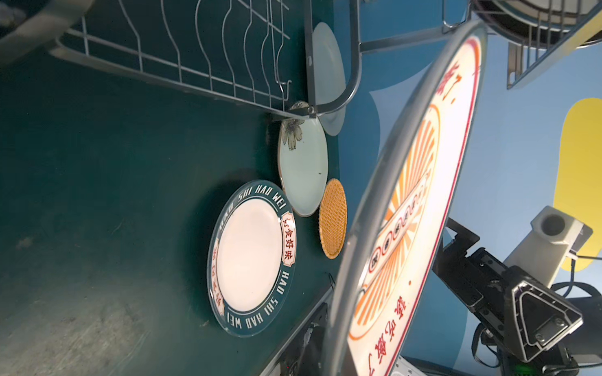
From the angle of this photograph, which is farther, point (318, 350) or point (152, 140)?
point (152, 140)

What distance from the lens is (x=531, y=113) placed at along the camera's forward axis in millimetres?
572

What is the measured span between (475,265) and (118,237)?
0.372 metres

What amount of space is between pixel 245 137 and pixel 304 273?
0.970 feet

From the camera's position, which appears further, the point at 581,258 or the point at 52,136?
the point at 581,258

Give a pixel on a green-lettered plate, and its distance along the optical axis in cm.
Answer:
(252, 261), 39.6 cm

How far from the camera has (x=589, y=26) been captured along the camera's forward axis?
129mm

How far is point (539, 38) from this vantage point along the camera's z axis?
7.51 inches

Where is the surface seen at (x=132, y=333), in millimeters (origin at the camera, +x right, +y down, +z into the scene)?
(-149, 121, 254)

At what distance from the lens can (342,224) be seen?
701 millimetres

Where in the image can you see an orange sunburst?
(414,200)

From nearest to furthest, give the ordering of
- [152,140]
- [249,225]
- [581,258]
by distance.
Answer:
[152,140] → [249,225] → [581,258]

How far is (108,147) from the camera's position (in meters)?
0.235

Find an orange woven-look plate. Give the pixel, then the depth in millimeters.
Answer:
[333, 217], 660 millimeters

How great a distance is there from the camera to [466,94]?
0.375 ft

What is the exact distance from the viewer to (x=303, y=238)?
1.775 feet

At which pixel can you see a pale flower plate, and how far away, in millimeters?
(303, 171), 531 millimeters

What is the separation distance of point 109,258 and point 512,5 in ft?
1.230

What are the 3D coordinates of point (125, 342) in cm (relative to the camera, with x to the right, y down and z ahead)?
(-15.1, 12.6, 24.9)

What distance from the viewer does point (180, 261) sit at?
0.297 m

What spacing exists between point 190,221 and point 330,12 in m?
0.573
